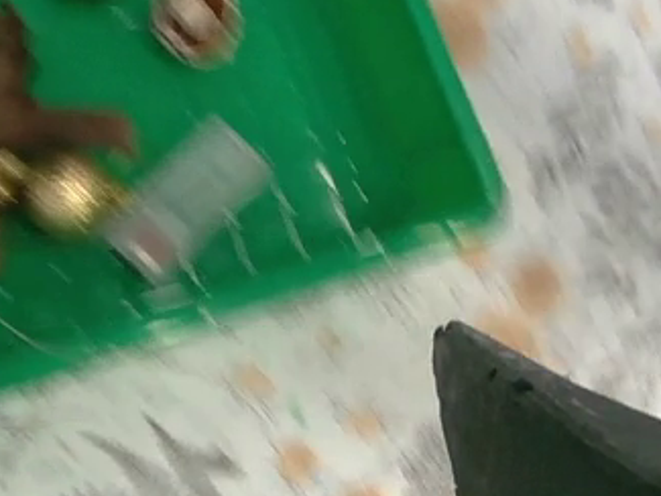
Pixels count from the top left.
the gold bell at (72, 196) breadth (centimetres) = 3.5
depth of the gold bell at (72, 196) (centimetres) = 33.4
